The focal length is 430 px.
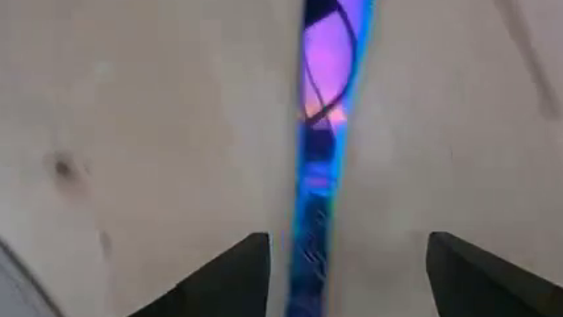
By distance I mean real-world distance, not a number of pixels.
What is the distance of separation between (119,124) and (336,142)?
0.204 feet

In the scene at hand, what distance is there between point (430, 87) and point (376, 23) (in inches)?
0.94

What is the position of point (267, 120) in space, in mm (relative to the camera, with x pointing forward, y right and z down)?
(121, -4, -11)

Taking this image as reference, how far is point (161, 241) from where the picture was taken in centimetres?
12.0

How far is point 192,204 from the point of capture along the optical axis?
0.394 ft

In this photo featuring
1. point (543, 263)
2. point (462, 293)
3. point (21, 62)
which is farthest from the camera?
point (21, 62)

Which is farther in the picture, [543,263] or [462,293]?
[543,263]

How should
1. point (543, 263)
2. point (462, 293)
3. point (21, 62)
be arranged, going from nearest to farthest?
point (462, 293), point (543, 263), point (21, 62)

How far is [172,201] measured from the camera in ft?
0.396

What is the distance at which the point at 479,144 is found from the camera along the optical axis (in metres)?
0.114

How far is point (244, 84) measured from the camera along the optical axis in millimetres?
123

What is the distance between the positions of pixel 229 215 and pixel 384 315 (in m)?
0.050

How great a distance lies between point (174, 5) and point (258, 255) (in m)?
0.080

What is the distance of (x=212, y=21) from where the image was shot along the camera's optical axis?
0.126 metres

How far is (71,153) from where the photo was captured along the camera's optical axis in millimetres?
125

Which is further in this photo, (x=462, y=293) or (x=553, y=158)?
(x=553, y=158)

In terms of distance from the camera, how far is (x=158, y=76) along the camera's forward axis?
125 mm

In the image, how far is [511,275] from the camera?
74mm

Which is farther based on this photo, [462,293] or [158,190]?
[158,190]

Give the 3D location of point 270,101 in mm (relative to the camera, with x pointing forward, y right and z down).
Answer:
(121, -3, -16)

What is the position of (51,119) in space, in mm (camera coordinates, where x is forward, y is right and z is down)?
(127, -66, -11)

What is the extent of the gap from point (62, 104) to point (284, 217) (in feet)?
0.238
